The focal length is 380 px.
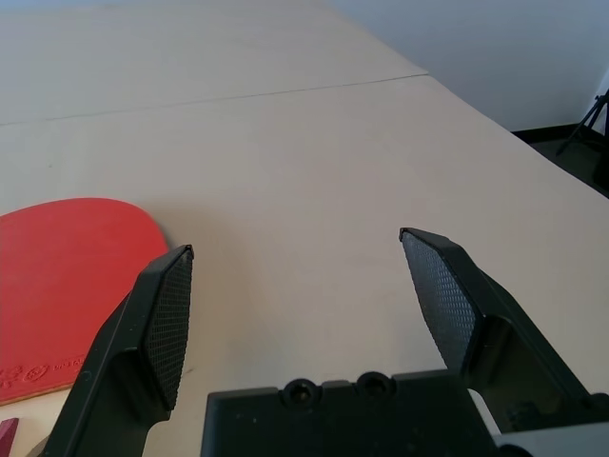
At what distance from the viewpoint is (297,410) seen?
61 millimetres

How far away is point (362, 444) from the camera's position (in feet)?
0.18

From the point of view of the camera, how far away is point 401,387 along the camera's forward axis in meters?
0.06

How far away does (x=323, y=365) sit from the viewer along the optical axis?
0.613 feet

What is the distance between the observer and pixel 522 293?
224 millimetres

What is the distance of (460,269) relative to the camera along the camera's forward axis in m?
0.10

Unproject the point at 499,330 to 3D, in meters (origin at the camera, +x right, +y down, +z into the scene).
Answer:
(0.046, 0.023, 0.085)

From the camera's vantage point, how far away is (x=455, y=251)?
4.18 inches

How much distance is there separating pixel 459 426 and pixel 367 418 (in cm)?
1.4

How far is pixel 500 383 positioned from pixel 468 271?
0.03m

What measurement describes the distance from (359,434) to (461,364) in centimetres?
4.7

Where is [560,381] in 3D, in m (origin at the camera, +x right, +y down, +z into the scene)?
(0.049, 0.029, 0.070)

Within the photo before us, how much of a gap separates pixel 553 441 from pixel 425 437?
2.1cm

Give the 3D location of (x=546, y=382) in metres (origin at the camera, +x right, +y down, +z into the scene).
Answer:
(0.048, 0.030, 0.072)

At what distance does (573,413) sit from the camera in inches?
2.58

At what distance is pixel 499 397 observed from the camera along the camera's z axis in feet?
0.28
